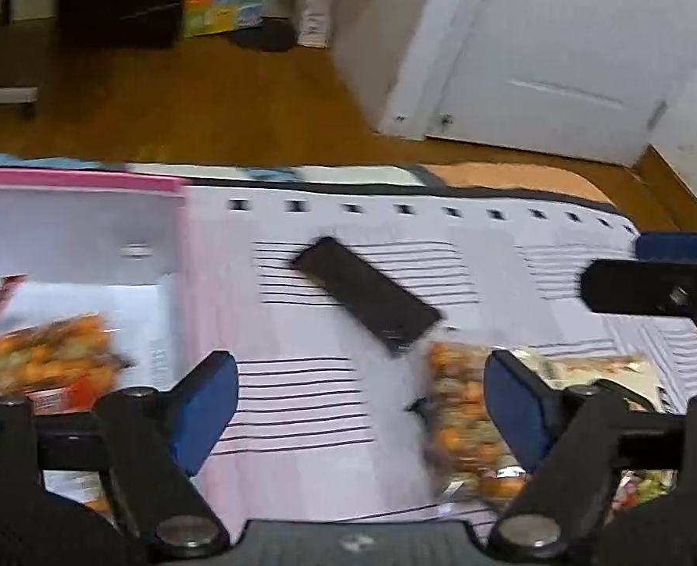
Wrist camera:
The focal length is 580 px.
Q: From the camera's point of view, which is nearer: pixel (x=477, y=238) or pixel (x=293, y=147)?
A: Pixel (x=477, y=238) is nearer the lens.
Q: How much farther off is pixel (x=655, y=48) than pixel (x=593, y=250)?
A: Roughly 0.89 meters.
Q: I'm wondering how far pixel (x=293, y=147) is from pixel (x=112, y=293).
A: About 1.01 meters, straight-line.
